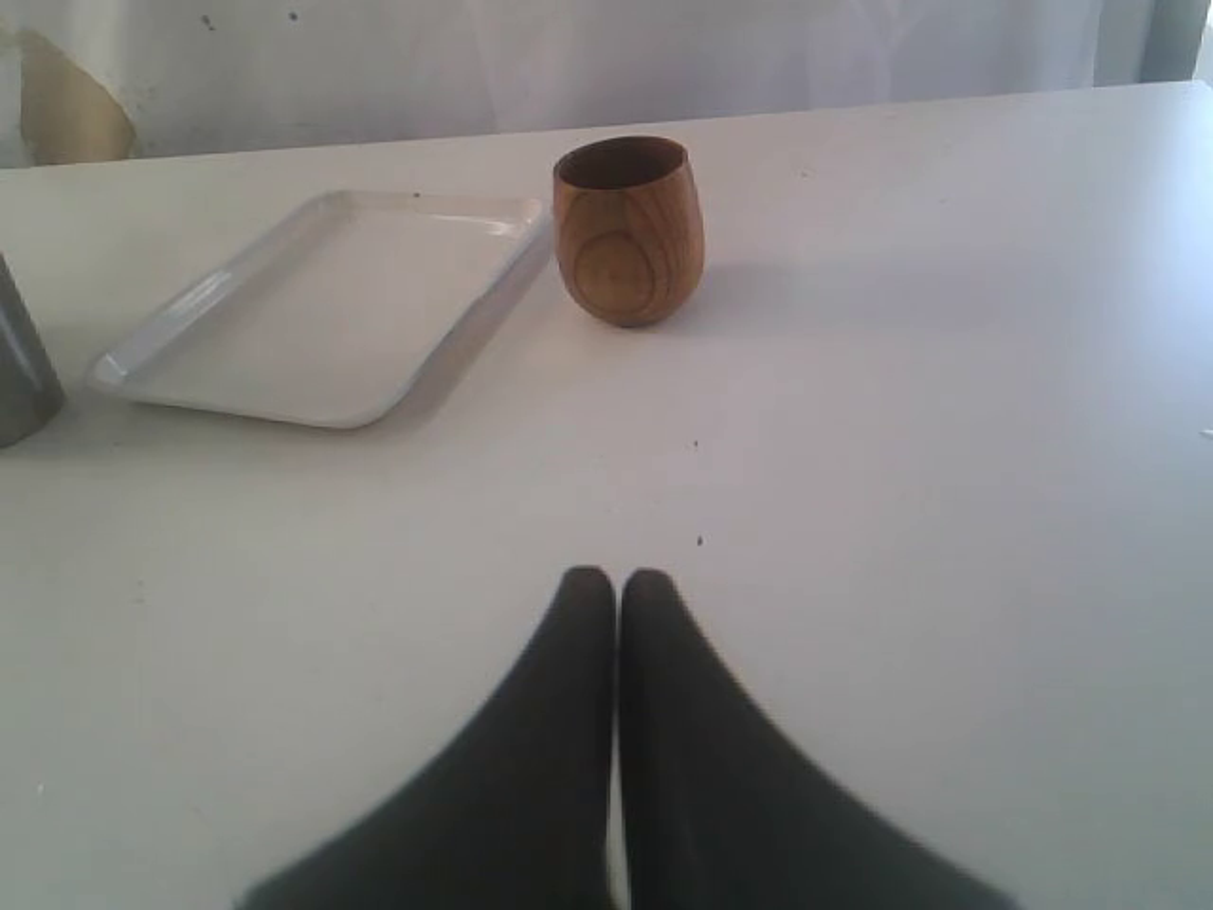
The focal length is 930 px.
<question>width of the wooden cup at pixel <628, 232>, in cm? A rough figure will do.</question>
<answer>7 centimeters</answer>
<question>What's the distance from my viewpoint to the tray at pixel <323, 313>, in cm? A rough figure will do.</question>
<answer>54 centimeters</answer>
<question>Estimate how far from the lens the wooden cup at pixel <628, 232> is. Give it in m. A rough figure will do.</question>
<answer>0.44 meters</answer>
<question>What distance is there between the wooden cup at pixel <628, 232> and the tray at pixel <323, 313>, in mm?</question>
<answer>200 millimeters</answer>
